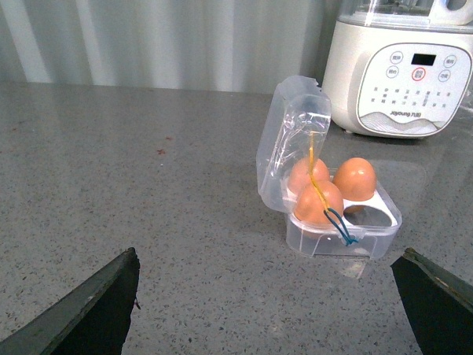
the egg at pixel (x=354, y=179) distance from fingertips: 0.22 m
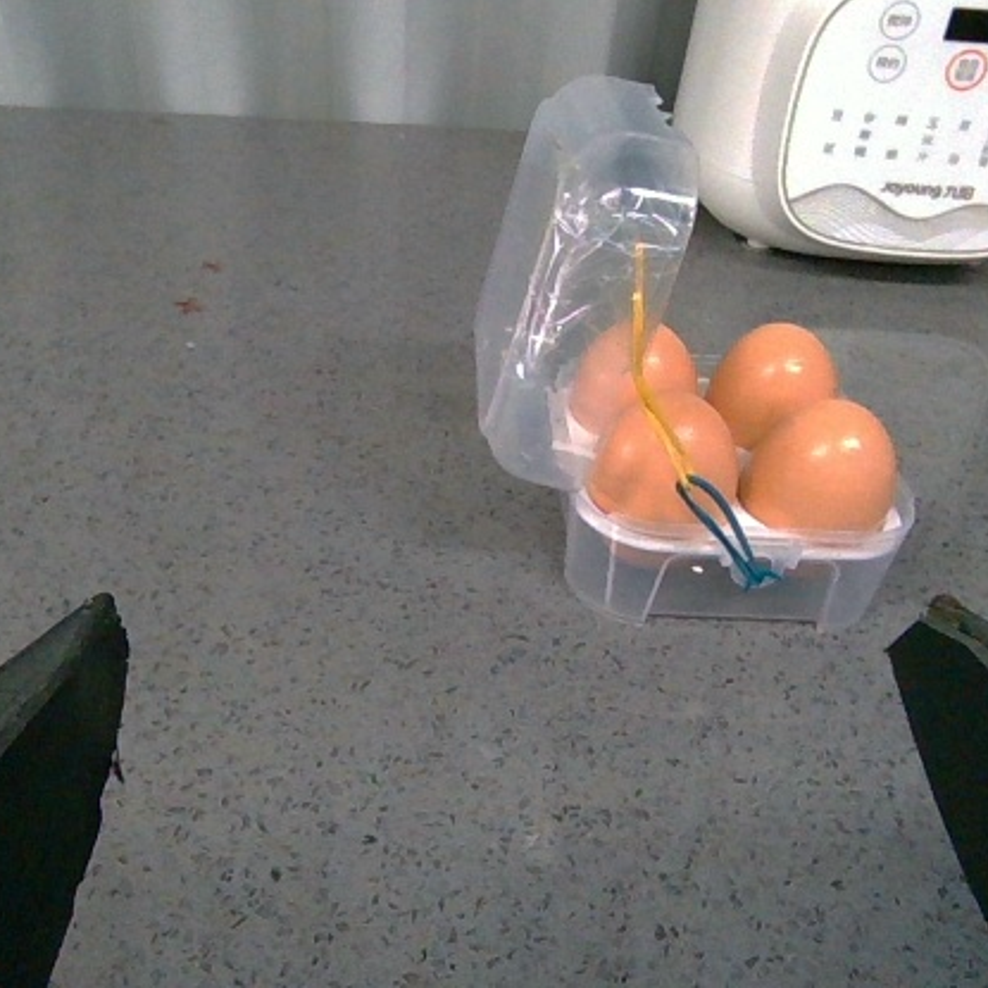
the egg at pixel (x=820, y=474) distance from fingertips: 0.18 m
